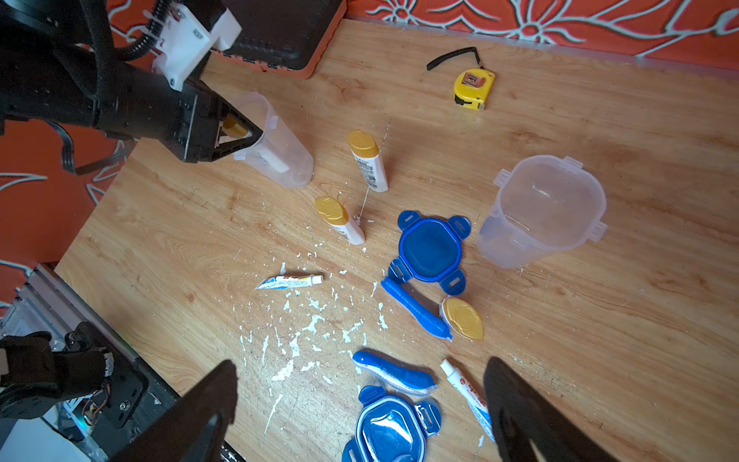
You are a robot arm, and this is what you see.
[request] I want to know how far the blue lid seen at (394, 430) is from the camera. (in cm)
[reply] 31.7
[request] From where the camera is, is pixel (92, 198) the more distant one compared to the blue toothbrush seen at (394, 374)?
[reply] yes
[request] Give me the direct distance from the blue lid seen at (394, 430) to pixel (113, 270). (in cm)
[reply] 57.3
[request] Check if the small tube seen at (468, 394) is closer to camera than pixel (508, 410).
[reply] no
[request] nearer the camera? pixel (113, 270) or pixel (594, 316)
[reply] pixel (594, 316)
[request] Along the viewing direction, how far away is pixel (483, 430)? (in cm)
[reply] 29.9
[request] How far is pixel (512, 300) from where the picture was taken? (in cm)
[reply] 32.9
